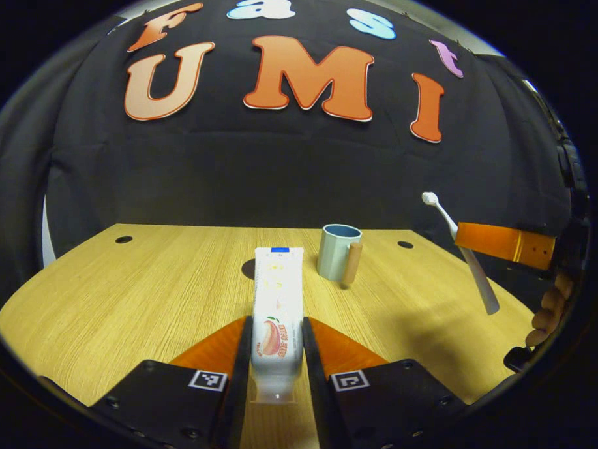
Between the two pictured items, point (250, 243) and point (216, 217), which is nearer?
point (250, 243)

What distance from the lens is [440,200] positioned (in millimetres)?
703

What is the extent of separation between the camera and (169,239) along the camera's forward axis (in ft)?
1.602

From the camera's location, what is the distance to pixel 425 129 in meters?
0.567

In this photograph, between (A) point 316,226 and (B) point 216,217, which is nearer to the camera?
(B) point 216,217

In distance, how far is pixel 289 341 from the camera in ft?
0.372

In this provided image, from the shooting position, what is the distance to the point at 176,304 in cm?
26.5

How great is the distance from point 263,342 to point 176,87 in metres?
0.682

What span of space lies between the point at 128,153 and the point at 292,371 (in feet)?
2.362

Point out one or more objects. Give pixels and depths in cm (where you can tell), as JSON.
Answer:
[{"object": "toothbrush", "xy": [483, 287]}, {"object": "wooden desktop", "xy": [134, 295], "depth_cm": 25.3}, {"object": "pale green cup", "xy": [336, 250], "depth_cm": 37.4}, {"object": "white toothpaste tube", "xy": [277, 295], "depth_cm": 13.9}]

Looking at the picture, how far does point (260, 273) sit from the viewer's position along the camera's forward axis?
153 millimetres

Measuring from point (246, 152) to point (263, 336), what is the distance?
52.9 cm

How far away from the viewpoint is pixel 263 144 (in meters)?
0.527

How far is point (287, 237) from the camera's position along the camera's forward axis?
588mm

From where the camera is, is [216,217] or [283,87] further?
[216,217]

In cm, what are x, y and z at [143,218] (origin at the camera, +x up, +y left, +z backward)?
(2.5, 50.6, -54.8)

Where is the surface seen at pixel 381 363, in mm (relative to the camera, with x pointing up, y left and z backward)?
(-76, -43, -75)

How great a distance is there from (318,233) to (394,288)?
0.314 m
